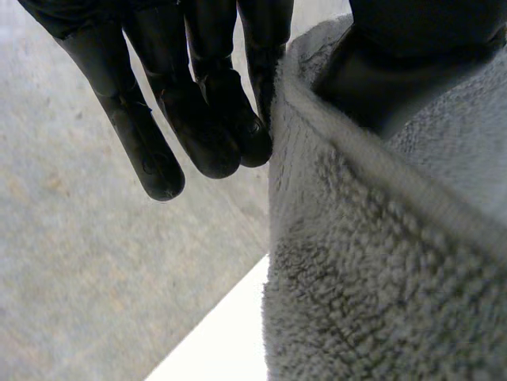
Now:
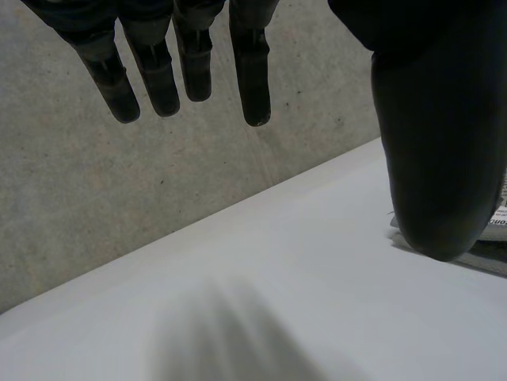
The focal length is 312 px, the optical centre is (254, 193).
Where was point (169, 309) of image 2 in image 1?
out of view
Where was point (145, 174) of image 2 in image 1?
[157, 282]
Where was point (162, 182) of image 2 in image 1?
[174, 283]
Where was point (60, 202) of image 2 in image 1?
[90, 336]
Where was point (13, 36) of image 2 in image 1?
[13, 207]
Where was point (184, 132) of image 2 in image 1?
[179, 234]
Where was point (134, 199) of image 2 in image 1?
[154, 308]
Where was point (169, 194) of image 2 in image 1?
[184, 292]
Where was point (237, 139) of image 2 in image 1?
[225, 222]
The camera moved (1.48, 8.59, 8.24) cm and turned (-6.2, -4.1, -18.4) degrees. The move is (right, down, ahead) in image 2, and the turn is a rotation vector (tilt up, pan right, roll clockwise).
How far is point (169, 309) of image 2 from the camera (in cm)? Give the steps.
In image 1: out of view, so can't triangulate
Depth by eye ≈ 34.0 cm
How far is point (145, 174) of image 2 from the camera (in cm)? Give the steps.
In image 1: (157, 282)
Lens distortion: small
With the camera's turn undone = (157, 282) rotated by (6.2, 4.1, 18.4) degrees = (165, 216)
Shift in y = 216 - 174 = 42 px
Pixels from centre = 216 - 193 = 23 px
Depth = (focal length * move down - pixels from centre * move ahead) / shift = (312 * 8.59 - 23 * 8.24) / 42 = (2680.08 - 189.52) / 42 = 2490.56 / 42 = 59.3 cm
